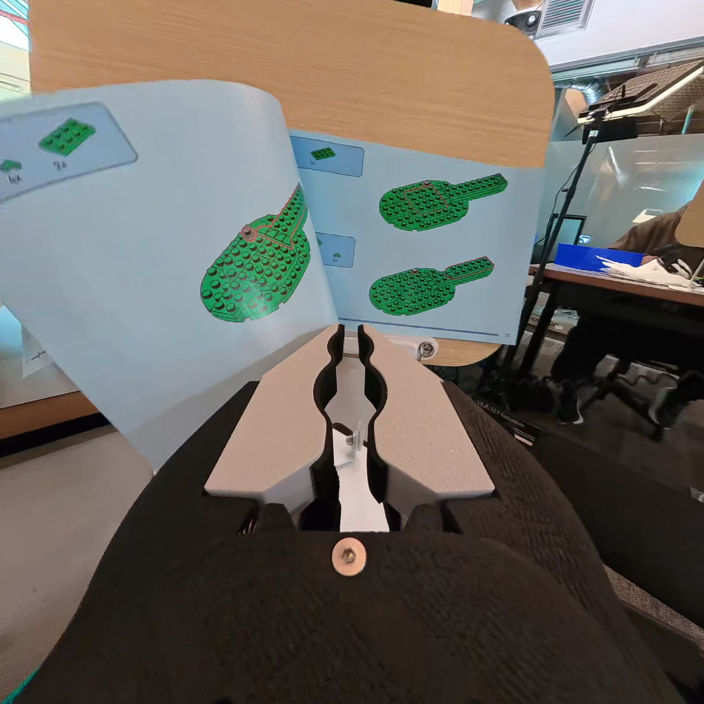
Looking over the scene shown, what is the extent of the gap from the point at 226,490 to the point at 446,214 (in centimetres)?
21.4

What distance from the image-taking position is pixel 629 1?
2.293 metres

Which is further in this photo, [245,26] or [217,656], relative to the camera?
[245,26]

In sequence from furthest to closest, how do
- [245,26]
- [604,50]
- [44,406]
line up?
[604,50], [44,406], [245,26]

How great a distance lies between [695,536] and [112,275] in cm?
43.9

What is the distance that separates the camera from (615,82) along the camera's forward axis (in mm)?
2690

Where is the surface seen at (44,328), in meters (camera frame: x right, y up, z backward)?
(-0.113, 0.009, -0.109)

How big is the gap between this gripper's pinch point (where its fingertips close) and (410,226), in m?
0.101

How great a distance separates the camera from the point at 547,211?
9.556 ft

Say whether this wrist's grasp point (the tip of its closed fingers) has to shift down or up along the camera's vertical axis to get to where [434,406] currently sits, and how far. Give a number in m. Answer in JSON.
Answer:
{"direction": "down", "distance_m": 0.029}

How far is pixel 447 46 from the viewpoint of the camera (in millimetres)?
197

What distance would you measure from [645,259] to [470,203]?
1710 mm

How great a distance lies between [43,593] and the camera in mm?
192

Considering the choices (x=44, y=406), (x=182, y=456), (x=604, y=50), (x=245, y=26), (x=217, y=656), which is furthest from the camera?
(x=604, y=50)

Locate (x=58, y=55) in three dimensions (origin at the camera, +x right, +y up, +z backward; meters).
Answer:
(-0.180, 0.182, -0.181)

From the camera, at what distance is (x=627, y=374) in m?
1.963

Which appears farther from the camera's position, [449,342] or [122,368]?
[449,342]

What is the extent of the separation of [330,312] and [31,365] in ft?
1.278

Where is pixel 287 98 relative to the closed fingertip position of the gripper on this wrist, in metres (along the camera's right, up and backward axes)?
(-0.042, 0.151, -0.038)

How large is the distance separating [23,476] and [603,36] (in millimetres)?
4196

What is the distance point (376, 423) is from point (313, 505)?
8.54 inches

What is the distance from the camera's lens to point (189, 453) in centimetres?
7.3

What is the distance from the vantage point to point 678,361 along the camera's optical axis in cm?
118.3

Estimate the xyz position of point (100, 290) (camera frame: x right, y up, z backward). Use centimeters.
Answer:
(-9.6, 2.4, -11.3)

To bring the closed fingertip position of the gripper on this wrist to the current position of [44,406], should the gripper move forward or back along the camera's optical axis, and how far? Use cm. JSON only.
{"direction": "forward", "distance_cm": 13.6}

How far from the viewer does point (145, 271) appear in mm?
118

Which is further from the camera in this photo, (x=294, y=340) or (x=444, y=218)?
(x=444, y=218)
